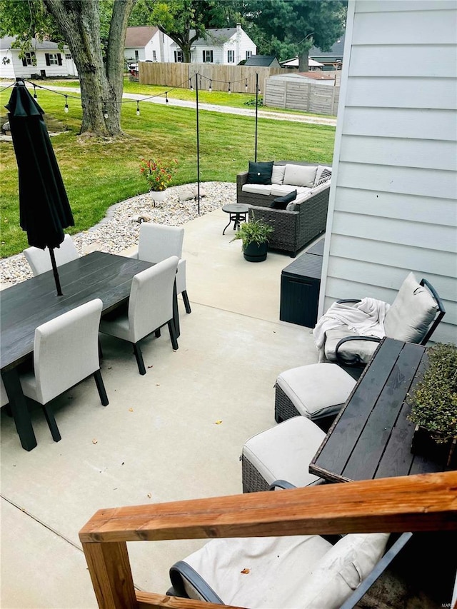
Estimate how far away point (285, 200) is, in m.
6.590
